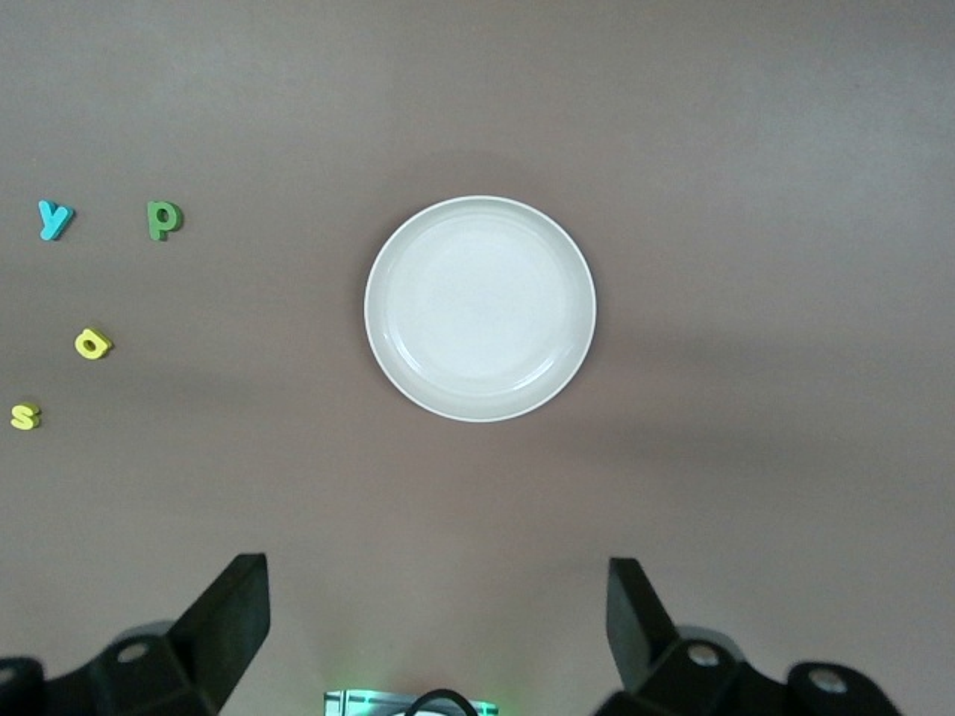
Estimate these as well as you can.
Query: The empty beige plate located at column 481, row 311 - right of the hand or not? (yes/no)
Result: yes
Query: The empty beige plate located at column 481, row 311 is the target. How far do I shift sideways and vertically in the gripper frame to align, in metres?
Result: 0.014 m to the right and 0.062 m up
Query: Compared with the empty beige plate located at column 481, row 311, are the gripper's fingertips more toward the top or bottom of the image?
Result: bottom
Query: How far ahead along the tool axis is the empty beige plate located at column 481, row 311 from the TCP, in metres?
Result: ~0.361 m
